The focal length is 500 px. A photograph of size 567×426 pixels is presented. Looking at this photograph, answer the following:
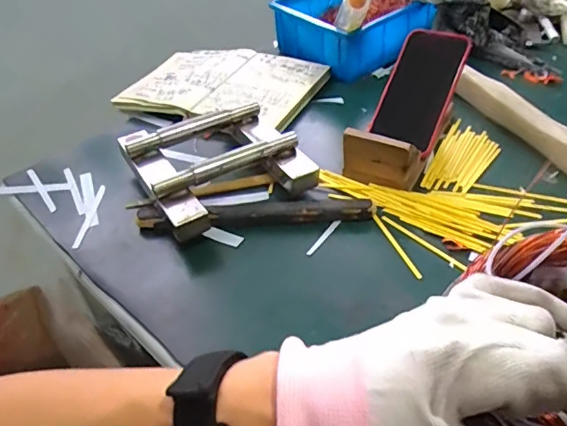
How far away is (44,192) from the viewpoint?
24.78 inches

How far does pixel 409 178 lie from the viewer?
1.879 feet

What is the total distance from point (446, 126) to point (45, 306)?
76.1 centimetres

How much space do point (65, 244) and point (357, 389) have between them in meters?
0.444

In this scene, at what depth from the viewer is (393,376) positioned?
0.665 ft

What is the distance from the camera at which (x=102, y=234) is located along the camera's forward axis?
0.572 metres

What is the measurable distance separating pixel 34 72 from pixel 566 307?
1110 mm

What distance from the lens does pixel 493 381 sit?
7.27 inches

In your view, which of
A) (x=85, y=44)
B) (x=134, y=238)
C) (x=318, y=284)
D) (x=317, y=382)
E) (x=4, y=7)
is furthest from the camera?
(x=85, y=44)

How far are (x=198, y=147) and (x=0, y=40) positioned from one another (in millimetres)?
497

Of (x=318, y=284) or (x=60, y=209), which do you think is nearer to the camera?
(x=318, y=284)

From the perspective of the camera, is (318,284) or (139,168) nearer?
(318,284)

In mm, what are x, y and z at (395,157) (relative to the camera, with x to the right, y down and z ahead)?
(124, -61, 557)

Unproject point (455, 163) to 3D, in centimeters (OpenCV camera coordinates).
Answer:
(20.9, -6.1, 61.0)

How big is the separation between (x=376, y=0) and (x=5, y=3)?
0.626 meters

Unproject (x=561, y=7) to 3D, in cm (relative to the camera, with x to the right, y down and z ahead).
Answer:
(46.3, -34.3, 83.8)

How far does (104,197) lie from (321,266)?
287 mm

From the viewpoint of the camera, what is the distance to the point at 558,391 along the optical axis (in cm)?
17.6

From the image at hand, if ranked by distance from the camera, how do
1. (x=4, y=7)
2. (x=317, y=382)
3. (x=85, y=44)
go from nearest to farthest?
(x=317, y=382) → (x=4, y=7) → (x=85, y=44)

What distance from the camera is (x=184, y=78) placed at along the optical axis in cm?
79.5

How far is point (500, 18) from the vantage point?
2.734ft

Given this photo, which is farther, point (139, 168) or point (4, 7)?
point (4, 7)

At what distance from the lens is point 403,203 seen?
564 mm
